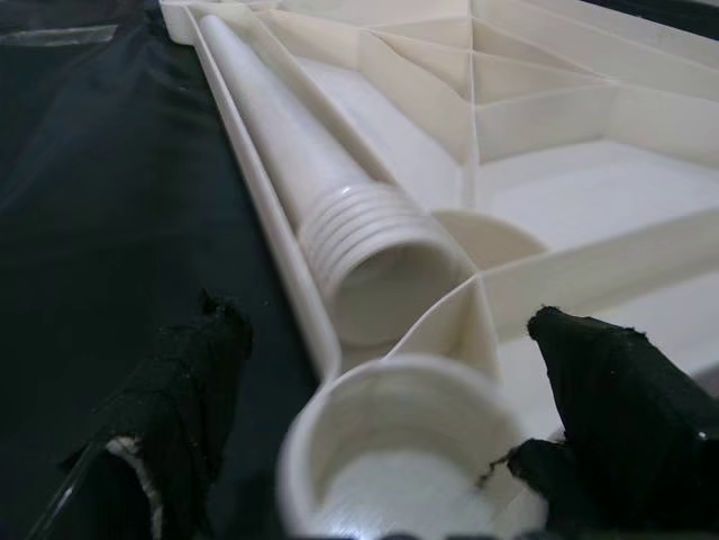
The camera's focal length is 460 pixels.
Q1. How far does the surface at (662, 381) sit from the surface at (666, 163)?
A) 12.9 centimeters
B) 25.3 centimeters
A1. B

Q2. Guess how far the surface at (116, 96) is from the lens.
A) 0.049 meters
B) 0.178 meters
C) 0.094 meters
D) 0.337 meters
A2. D

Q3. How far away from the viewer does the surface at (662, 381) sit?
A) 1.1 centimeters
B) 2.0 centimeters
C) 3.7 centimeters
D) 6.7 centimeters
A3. D

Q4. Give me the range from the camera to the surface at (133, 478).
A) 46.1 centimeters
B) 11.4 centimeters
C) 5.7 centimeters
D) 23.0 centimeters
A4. C

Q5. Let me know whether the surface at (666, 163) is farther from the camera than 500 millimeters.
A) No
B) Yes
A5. A

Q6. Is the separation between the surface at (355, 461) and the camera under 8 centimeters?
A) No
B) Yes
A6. A

